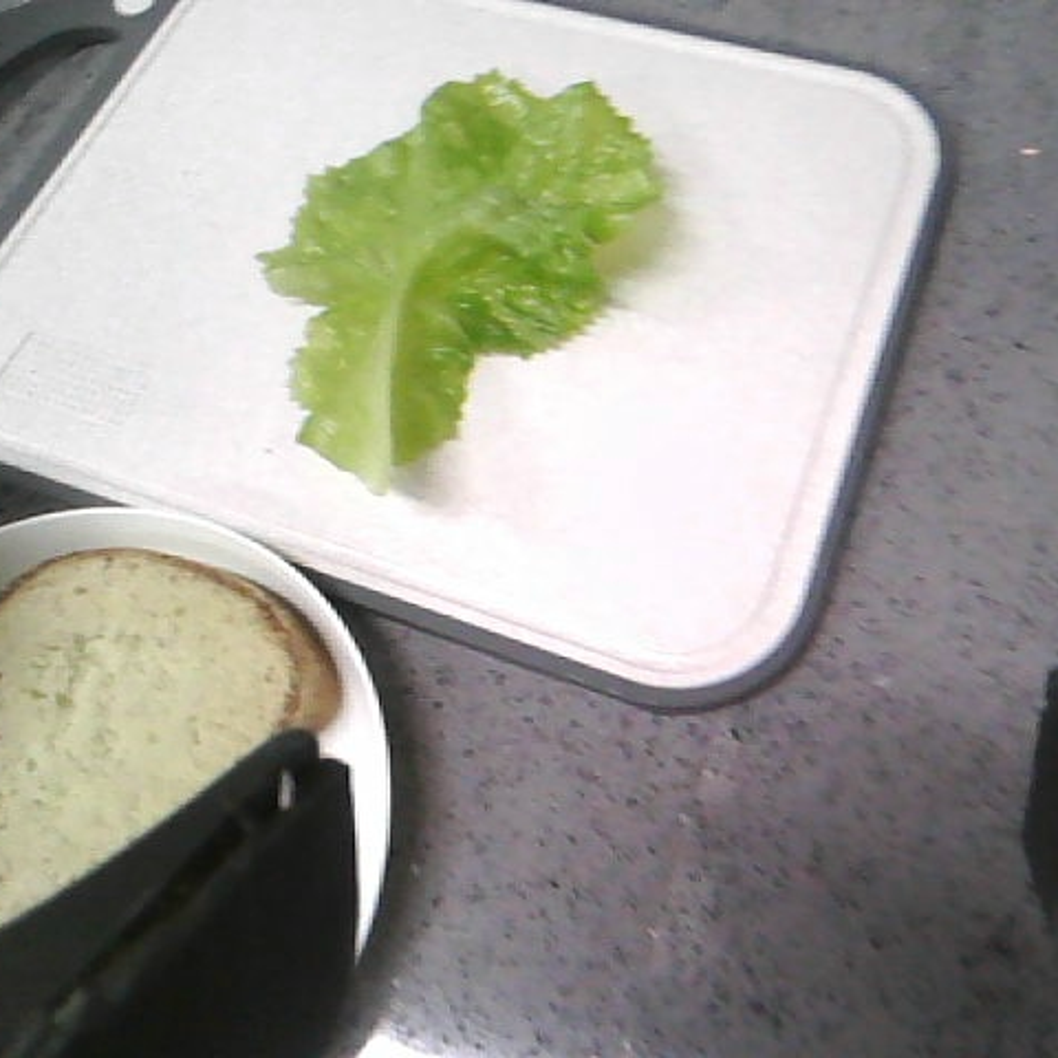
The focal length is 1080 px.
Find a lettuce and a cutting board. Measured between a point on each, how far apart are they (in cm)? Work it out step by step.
Lettuce: at (439, 252), depth ≈ 34.9 cm
Cutting board: at (624, 527), depth ≈ 32.2 cm
Gap in the image plane ≈ 10.7 cm
Depth gap = 34.9 − 32.2 = 2.7 cm
Distance = √(gap in the image plane² + depth gap²) = √(10.7² + 2.7²) = 11.0 cm
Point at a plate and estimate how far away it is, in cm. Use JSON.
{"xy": [3, 552], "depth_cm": 31.6}
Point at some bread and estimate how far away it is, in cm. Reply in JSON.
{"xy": [131, 671], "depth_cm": 29.4}
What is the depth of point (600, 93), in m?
0.395
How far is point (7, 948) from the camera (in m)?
0.075
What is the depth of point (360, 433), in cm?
31.4
